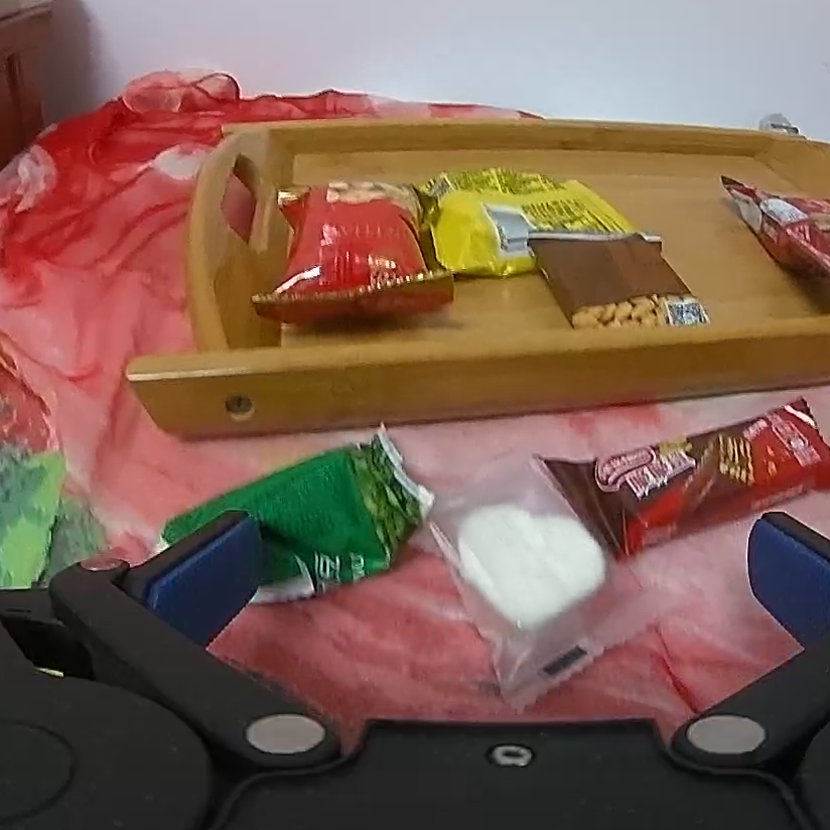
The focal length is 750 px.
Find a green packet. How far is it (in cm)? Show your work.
Position in the image: (324, 522)
Edges: (277, 469), (323, 591)
Apparent size = √((323 - 277)² + (591 - 469)²) = 130 px
Actual size ≈ 3.1 cm
Distance = focal length · actual size / apparent size = 750 · 3.1 / 130 = 17.9 cm
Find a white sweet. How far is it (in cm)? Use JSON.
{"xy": [531, 567], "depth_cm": 16.3}
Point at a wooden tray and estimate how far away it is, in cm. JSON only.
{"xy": [415, 381], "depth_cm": 21.4}
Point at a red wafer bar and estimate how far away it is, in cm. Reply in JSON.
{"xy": [707, 481], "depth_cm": 19.5}
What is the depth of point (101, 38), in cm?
56.4
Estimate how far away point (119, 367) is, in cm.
22.7
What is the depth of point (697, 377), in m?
0.240
